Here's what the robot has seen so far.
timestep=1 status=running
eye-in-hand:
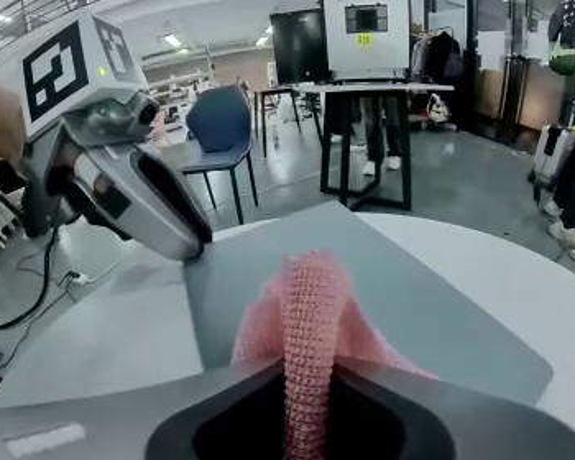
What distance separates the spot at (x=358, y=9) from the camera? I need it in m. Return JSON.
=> {"result_m": 0.94}
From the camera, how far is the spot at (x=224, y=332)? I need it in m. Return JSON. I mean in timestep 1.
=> {"result_m": 0.14}
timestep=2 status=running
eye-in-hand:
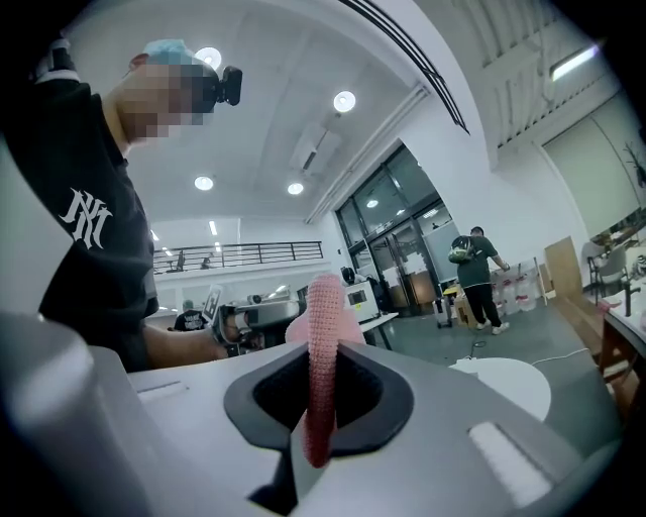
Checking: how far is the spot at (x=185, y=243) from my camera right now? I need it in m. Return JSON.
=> {"result_m": 4.56}
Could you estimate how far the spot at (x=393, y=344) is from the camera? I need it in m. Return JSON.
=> {"result_m": 2.55}
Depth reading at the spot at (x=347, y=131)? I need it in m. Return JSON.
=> {"result_m": 4.01}
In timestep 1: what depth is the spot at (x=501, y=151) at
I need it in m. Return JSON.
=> {"result_m": 2.42}
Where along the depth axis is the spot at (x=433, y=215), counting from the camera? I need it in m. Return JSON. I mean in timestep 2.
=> {"result_m": 3.28}
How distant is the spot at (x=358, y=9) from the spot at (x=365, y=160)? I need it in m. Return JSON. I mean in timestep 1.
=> {"result_m": 1.57}
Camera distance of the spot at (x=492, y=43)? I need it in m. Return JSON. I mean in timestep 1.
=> {"result_m": 2.25}
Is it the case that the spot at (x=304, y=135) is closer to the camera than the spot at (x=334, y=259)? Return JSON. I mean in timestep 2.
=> {"result": true}
